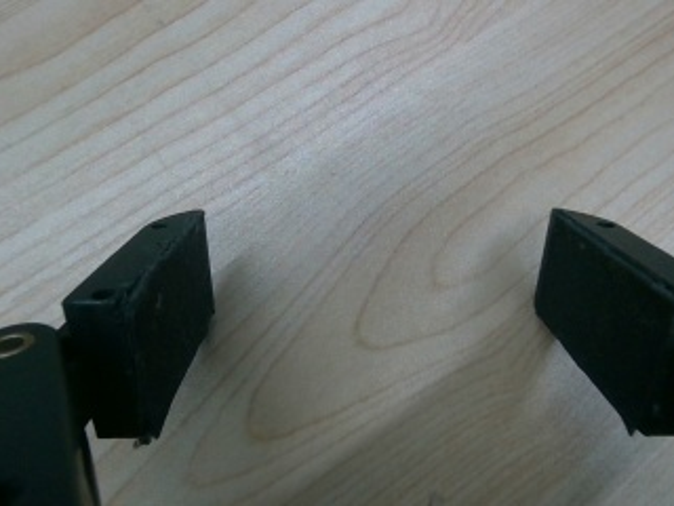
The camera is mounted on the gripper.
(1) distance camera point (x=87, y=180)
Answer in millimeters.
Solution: 115 mm
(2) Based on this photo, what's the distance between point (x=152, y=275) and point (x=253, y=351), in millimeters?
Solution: 38 mm
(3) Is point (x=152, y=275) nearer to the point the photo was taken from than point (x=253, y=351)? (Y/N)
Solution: Y
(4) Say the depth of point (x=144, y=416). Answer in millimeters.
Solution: 69 mm
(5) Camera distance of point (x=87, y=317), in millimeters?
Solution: 63 mm
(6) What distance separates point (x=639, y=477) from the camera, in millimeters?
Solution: 93 mm
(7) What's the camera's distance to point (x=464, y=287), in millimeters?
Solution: 105 mm
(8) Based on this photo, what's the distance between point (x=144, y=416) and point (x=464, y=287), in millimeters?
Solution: 71 mm
